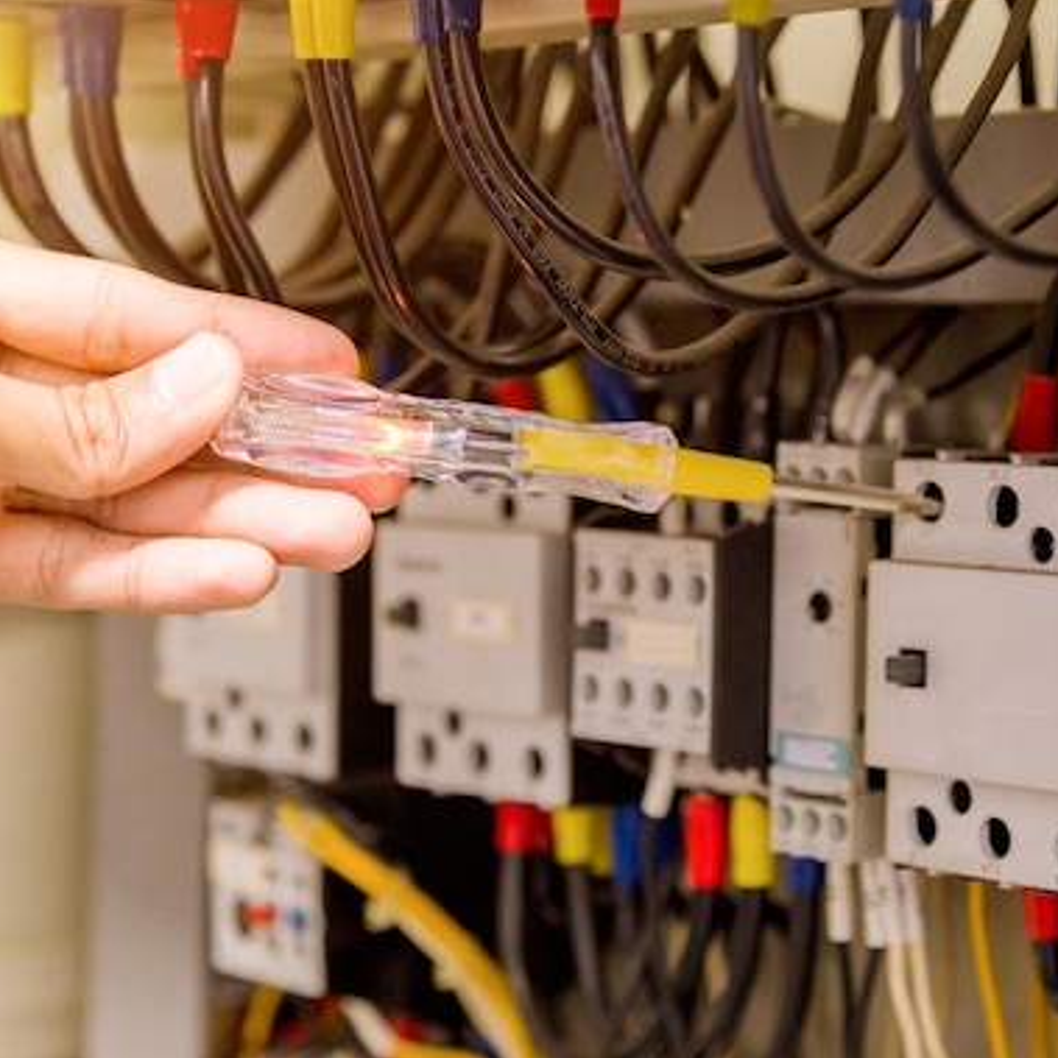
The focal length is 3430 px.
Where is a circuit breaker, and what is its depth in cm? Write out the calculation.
Position in the image: (1045, 674)
Edges: (1039, 886), (1051, 462)
Span in pixels = sqrt((1051 - 1039)^2 + (886 - 462)^2) = 424 px
Physical span ≈ 8.5 cm
Depth = focal length * physical span / span in pixels = 3430 * 8.5 / 424 = 68.8 cm
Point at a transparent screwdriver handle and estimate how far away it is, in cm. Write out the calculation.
Position in the image: (442, 439)
Edges: (230, 417), (766, 478)
Span in pixels = sqrt((766 - 230)^2 + (478 - 417)^2) = 539 px
Physical span ≈ 10.2 cm
Depth = focal length * physical span / span in pixels = 3430 * 10.2 / 539 = 64.9 cm
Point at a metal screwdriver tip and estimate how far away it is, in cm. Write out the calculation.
Position in the image: (855, 498)
Edges: (771, 487), (942, 506)
Span in pixels = sqrt((942 - 771)^2 + (506 - 487)^2) = 172 px
Physical span ≈ 3.5 cm
Depth = focal length * physical span / span in pixels = 3430 * 3.5 / 172 = 69.8 cm
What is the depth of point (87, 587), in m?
0.687
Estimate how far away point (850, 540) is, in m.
0.741
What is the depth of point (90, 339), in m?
0.684
